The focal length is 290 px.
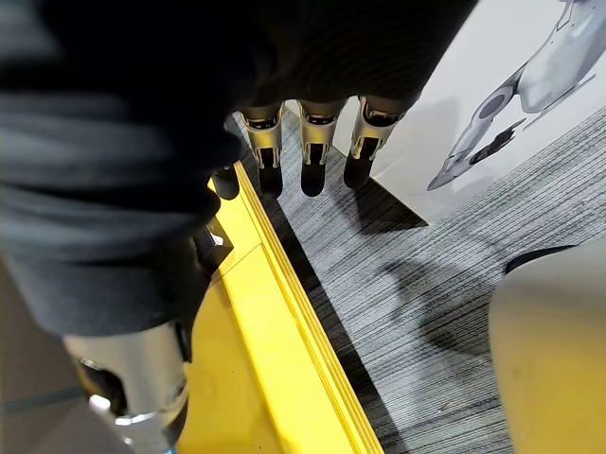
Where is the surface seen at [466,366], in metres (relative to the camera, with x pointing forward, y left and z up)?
(0.518, -0.310, -0.232)

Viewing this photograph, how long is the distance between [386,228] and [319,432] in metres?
0.393

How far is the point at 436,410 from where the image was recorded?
21.27 inches

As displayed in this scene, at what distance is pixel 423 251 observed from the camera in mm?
562

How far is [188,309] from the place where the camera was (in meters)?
0.069

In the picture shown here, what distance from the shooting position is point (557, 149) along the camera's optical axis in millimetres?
450

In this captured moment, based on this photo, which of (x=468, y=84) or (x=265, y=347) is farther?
(x=265, y=347)

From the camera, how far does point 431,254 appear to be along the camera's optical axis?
21.82 inches

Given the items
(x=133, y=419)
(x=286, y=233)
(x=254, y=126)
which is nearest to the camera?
(x=133, y=419)

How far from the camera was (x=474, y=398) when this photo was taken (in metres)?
0.508

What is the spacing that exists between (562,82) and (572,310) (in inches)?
9.95

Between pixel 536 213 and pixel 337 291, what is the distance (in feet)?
1.284

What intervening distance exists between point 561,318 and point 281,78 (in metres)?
0.212

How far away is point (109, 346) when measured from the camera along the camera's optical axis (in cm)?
6.1

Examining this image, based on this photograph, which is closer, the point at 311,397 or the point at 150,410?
the point at 150,410

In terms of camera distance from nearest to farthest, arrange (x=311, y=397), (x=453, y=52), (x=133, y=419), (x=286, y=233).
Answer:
(x=133, y=419) → (x=453, y=52) → (x=311, y=397) → (x=286, y=233)

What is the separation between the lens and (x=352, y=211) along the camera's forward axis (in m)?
0.641

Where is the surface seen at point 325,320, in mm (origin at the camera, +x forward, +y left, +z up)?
(682, -73, -195)

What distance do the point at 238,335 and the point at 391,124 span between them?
51.1cm

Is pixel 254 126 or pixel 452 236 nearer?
pixel 254 126

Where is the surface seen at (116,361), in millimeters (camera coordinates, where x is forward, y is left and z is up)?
(63, 39, -27)

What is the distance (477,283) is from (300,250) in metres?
0.379

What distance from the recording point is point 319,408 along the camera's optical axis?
1.497 feet
